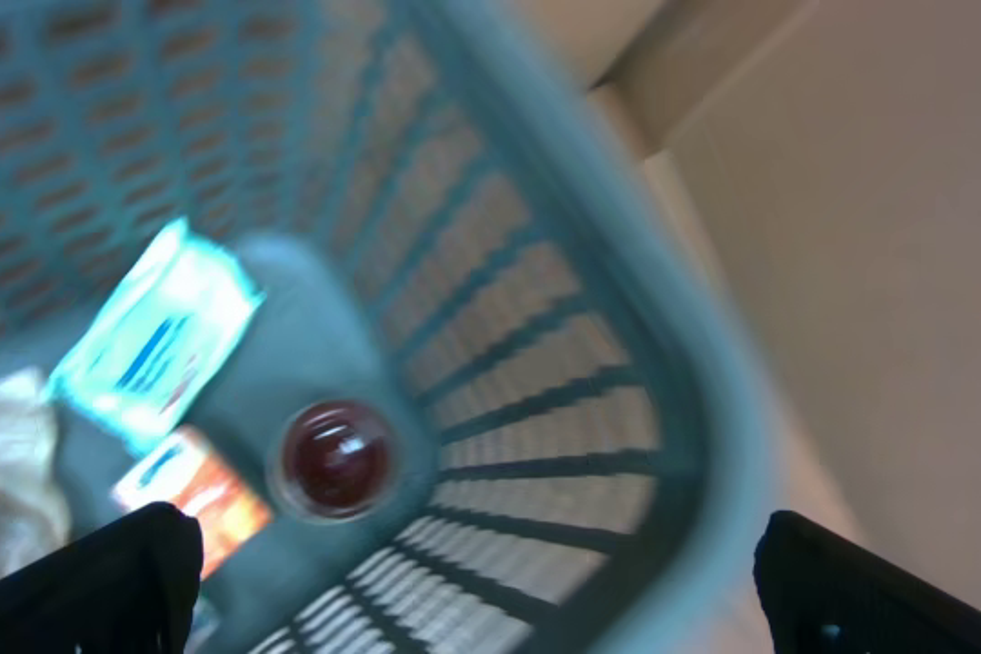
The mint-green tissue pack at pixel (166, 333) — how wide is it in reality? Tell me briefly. Something like 70 mm.
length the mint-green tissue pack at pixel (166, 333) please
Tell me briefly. Best guess, 123 mm.
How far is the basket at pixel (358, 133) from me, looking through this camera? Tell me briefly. 303 mm.
